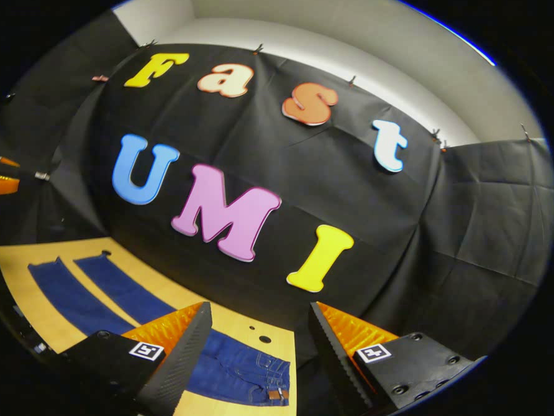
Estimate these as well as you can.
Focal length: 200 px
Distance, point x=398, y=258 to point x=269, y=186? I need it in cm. Roughly 73.4 centimeters in a straight line.
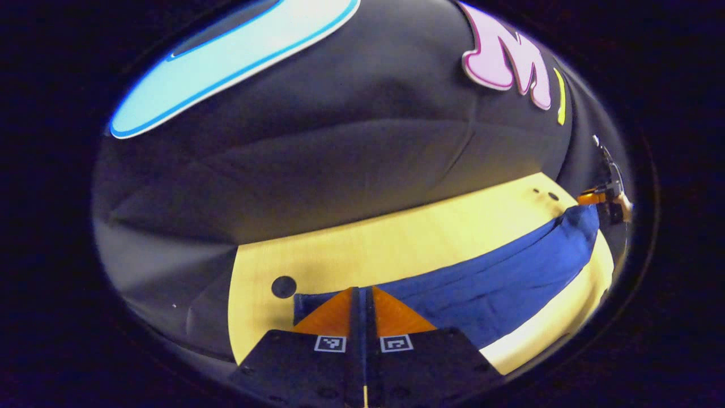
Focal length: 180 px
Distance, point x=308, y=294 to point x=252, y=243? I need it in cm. Roughly 21.7 centimeters in a straight line.
